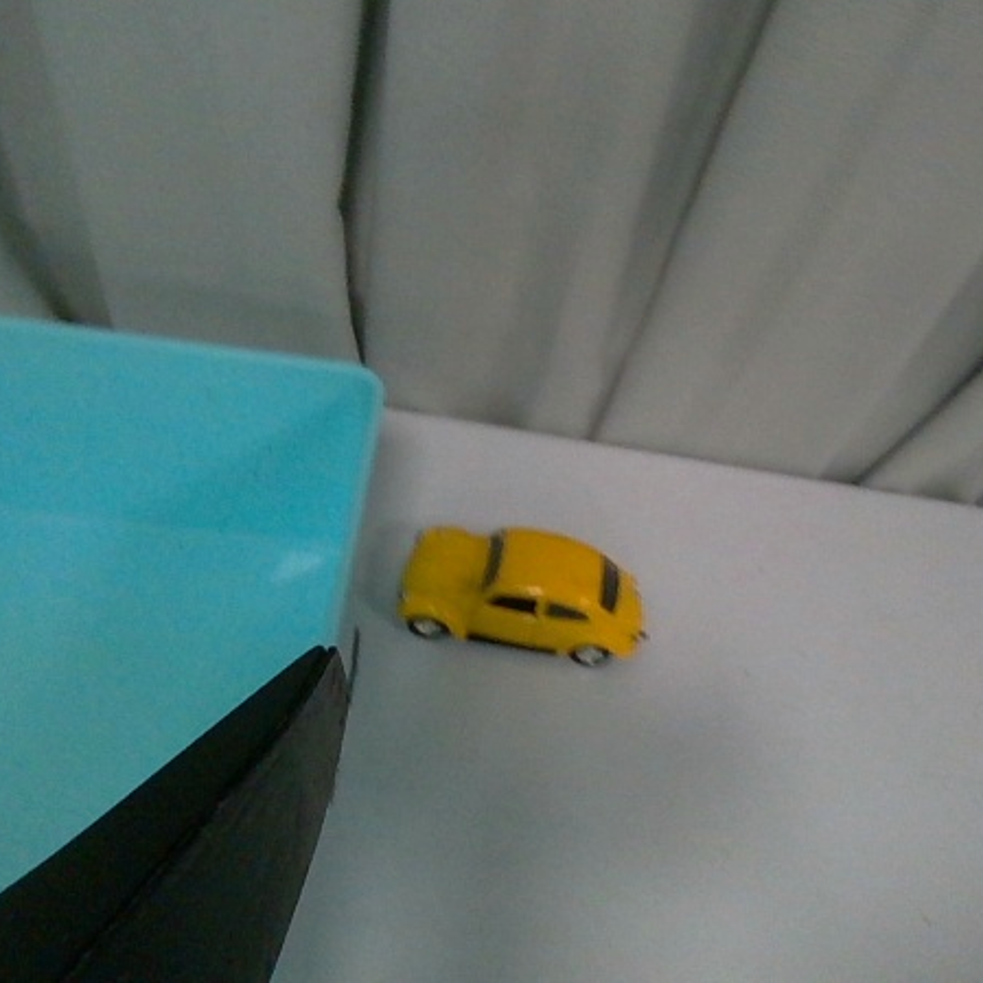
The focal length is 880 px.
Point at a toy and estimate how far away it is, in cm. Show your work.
Pixel: (522, 587)
Edge pixels: (406, 571), (642, 611)
Apparent size = √((642 − 406)² + (611 − 571)²) = 239 px
Actual size ≈ 10.2 cm
Depth = focal length × actual size ÷ apparent size = 880 × 10.2 ÷ 239 = 37.6 cm
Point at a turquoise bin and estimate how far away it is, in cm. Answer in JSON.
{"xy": [88, 638], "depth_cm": 33.4}
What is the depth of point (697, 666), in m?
0.398
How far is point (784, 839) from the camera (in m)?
0.354
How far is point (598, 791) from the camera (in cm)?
34.7
